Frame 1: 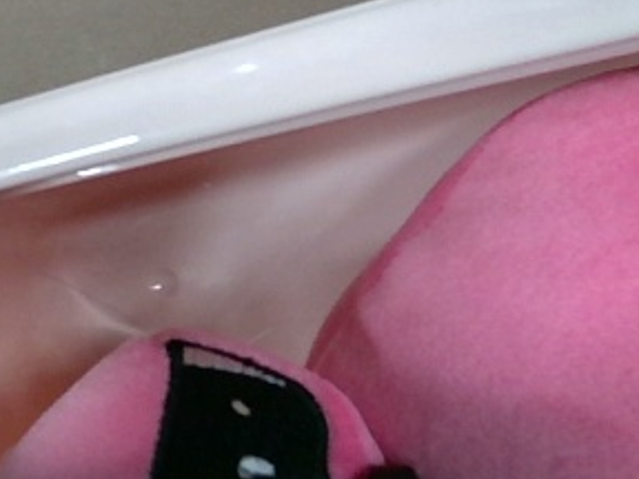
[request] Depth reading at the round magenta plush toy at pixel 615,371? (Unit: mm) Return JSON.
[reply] {"estimate_mm": 162}
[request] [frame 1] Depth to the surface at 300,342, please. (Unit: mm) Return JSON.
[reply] {"estimate_mm": 282}
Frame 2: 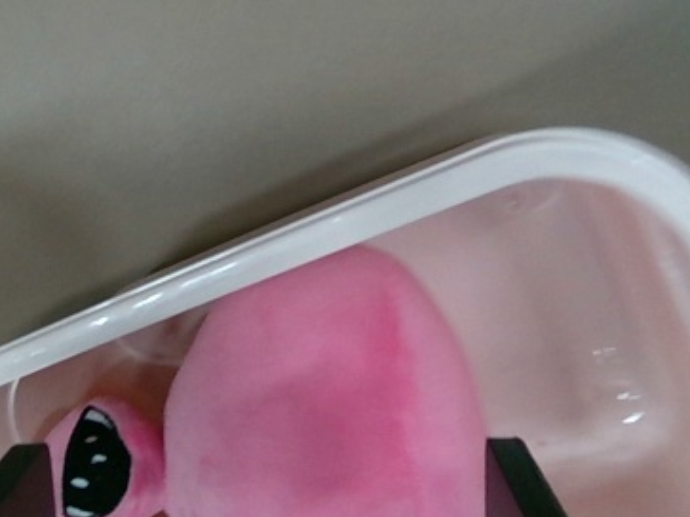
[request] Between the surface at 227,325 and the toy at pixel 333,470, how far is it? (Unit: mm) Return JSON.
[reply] {"estimate_mm": 68}
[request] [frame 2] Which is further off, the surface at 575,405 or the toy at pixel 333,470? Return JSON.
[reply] {"estimate": "surface at 575,405"}
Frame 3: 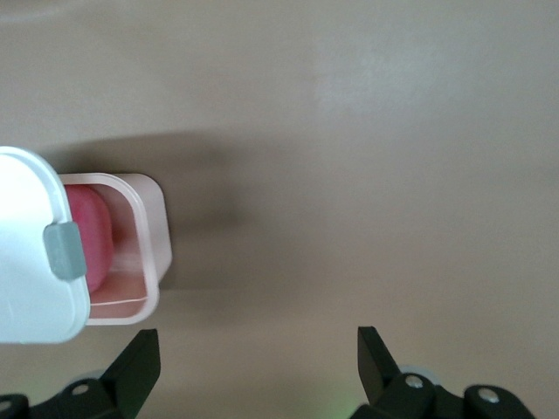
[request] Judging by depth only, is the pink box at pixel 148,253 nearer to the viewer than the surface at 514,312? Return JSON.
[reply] {"estimate": true}
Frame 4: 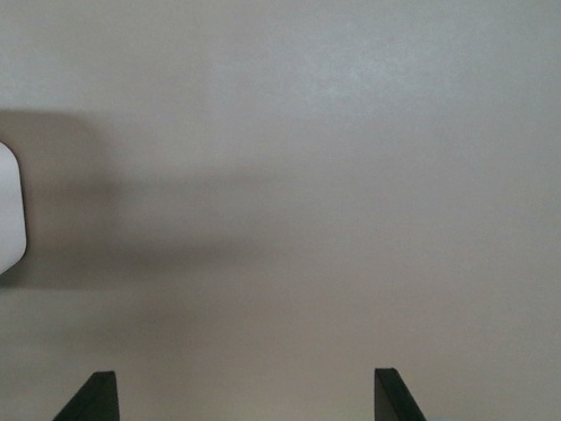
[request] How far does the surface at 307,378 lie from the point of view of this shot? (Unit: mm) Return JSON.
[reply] {"estimate_mm": 703}
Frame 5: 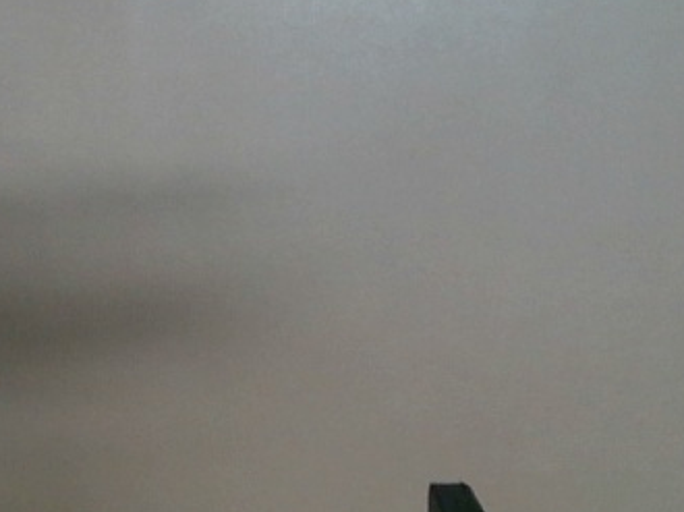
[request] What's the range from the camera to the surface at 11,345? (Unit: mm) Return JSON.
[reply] {"estimate_mm": 637}
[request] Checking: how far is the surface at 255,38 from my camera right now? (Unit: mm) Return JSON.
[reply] {"estimate_mm": 597}
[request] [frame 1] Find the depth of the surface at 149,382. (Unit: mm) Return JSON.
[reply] {"estimate_mm": 154}
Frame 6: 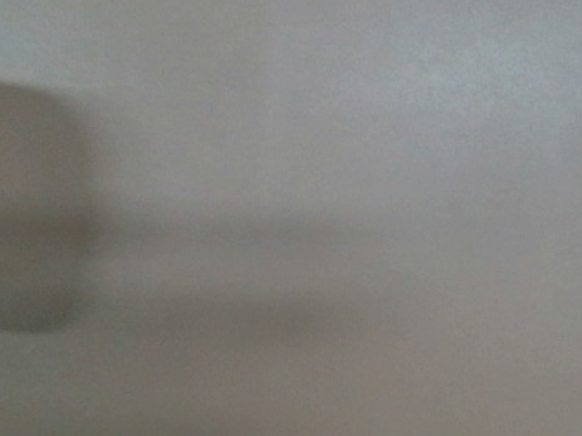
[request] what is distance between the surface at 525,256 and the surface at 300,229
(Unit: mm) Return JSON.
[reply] {"estimate_mm": 234}
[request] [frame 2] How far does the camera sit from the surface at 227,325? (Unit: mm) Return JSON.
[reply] {"estimate_mm": 293}
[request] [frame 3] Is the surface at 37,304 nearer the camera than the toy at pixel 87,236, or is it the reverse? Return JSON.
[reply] {"estimate": "surface at 37,304"}
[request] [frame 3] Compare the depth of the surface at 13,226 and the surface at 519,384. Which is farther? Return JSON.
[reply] {"estimate": "surface at 519,384"}
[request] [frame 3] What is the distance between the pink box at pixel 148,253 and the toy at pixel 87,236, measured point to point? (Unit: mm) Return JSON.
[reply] {"estimate_mm": 110}
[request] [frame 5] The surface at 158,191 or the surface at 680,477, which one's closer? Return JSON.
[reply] {"estimate": "surface at 158,191"}
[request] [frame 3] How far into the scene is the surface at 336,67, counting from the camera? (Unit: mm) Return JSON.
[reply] {"estimate_mm": 529}
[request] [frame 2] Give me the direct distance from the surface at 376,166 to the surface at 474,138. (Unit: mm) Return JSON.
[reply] {"estimate_mm": 51}
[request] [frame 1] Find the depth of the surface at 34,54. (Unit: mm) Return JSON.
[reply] {"estimate_mm": 270}
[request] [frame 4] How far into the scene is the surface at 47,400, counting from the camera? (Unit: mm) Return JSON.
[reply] {"estimate_mm": 719}
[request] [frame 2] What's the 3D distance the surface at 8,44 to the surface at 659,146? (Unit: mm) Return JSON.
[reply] {"estimate_mm": 342}
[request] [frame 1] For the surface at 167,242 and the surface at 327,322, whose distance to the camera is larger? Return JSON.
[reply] {"estimate": "surface at 167,242"}
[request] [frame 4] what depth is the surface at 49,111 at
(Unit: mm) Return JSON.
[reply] {"estimate_mm": 618}
